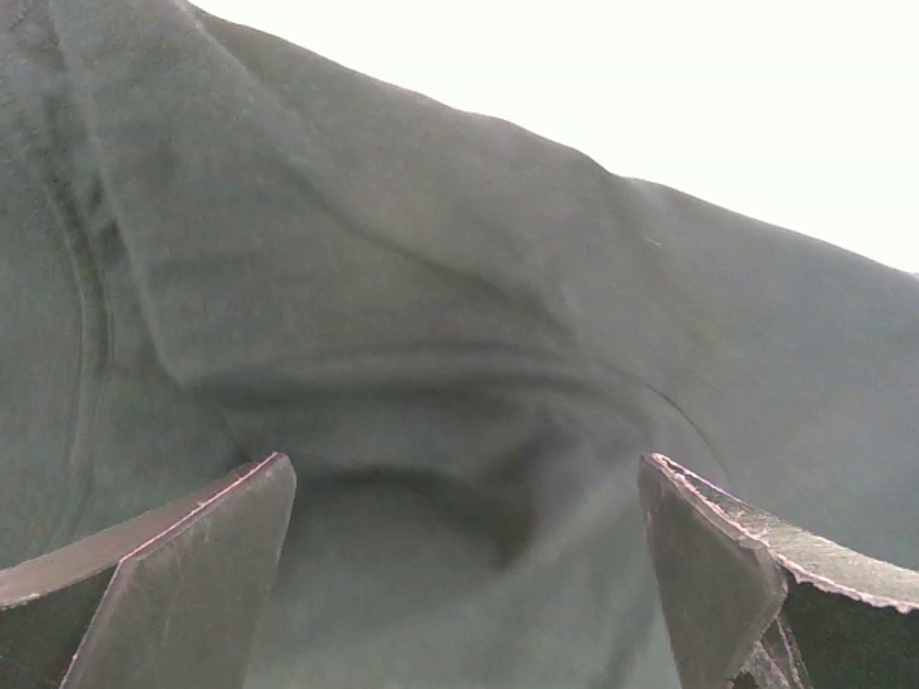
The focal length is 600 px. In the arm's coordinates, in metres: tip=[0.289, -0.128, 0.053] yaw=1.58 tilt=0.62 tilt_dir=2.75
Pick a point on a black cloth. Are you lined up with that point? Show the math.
Black cloth: at (267, 251)
Going straight down, the gripper lands at: (434, 416)
Error right in the picture ≈ -0.045 m
Error up in the picture ≈ 0.051 m
Picture right, in the arm's axes = (cos(yaw), sin(yaw)) = (cos(1.58), sin(1.58)) = (-0.009, 1.000)
Picture up, in the arm's axes = (-sin(yaw), cos(yaw)) = (-1.000, -0.009)
Move = error right × picture right + error up × picture up = -0.045 × (-0.009, 1.000) + 0.051 × (-1.000, -0.009) = (-0.051, -0.045) m
Goal = tip + move = (0.289, -0.128) + (-0.051, -0.045) = (0.238, -0.173) m
Distance to move = √((-0.051)² + (-0.045)²) = 0.068 m
Lined up (within 0.02 m)? 0.068 ≥ 0.02, so no
